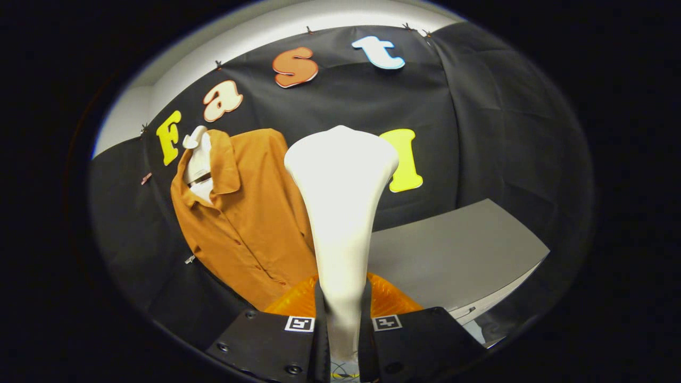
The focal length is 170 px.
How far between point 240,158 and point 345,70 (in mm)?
630

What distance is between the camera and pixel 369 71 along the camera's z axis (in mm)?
550

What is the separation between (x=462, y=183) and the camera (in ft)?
2.580

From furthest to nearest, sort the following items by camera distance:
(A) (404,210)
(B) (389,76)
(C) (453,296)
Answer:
1. (A) (404,210)
2. (B) (389,76)
3. (C) (453,296)

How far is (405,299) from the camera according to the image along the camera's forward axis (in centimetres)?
8.5

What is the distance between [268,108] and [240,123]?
0.502ft

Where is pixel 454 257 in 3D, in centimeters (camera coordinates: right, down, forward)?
(23.6, 14.6, 30.1)

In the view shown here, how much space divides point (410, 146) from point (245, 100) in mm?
787

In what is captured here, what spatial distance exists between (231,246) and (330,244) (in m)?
0.389

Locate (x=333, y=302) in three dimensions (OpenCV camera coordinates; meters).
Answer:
(-0.008, 0.082, 0.100)

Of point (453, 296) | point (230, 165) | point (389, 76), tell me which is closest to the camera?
point (453, 296)

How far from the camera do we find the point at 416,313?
2.48 inches

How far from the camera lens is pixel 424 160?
0.740m

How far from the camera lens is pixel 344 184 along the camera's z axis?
0.379ft

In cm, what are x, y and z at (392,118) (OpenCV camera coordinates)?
(20.3, -39.2, 65.4)

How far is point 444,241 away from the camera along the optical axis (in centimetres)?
35.5

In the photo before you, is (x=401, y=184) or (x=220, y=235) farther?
(x=401, y=184)

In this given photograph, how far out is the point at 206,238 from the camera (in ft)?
1.141

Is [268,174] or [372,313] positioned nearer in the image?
[372,313]

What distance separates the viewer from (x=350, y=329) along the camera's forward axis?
9.7 centimetres

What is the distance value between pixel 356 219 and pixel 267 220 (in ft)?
0.917

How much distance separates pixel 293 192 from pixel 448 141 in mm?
773

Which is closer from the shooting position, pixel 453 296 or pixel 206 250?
pixel 453 296
